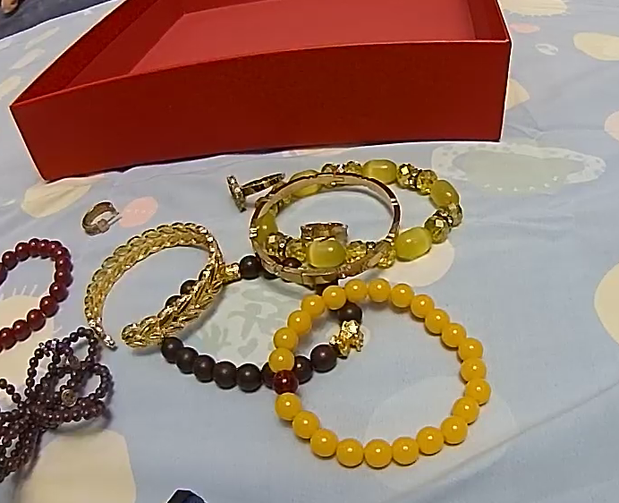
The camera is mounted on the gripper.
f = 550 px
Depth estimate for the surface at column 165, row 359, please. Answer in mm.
It's 182 mm away.
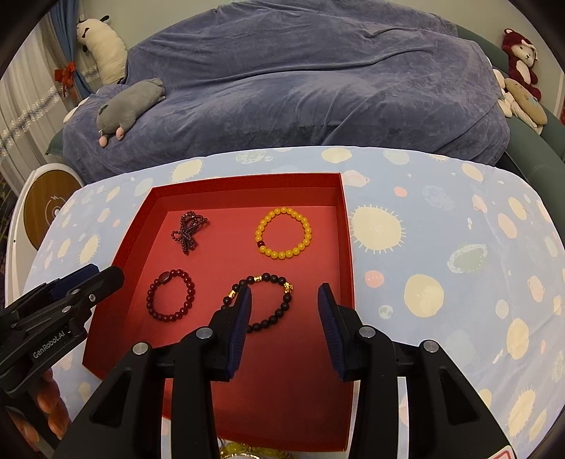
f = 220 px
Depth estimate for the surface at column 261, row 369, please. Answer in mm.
It's 162 mm away.
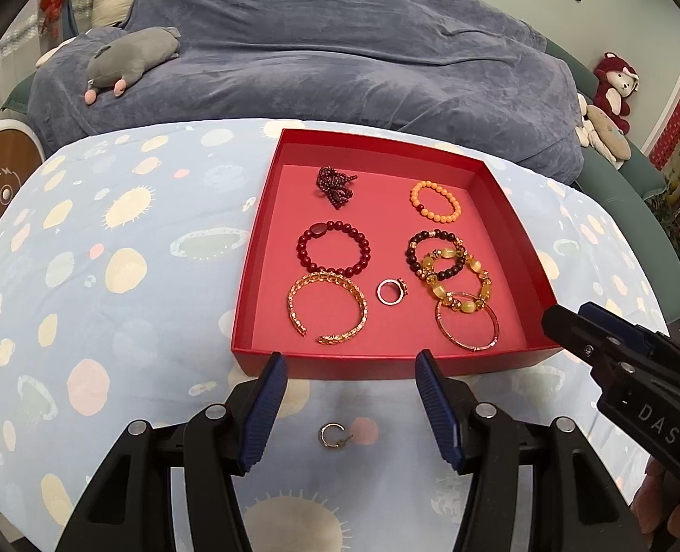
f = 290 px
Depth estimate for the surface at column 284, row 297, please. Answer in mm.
It's 212 mm away.
